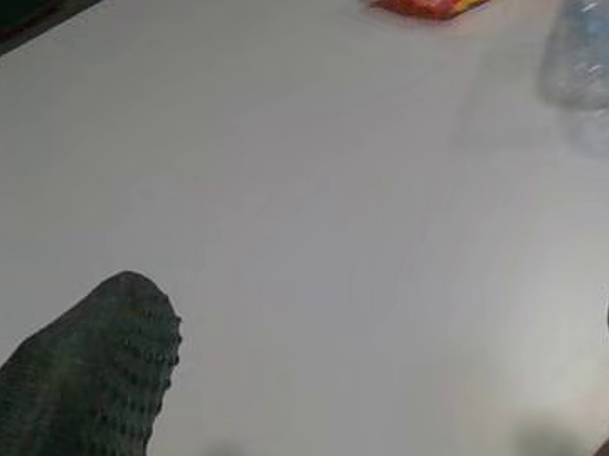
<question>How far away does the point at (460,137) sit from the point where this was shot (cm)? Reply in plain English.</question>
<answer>The camera is separated from the point at (460,137) by 27.4 cm.</answer>
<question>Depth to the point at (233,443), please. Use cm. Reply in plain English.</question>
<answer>The distance from the camera to the point at (233,443) comes out to 18.2 cm.</answer>
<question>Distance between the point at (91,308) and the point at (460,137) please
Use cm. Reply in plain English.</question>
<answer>The estimated distance from the point at (460,137) to the point at (91,308) is 21.3 cm.</answer>
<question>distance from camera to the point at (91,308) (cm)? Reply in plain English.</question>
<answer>The distance from the camera to the point at (91,308) comes out to 8.5 cm.</answer>
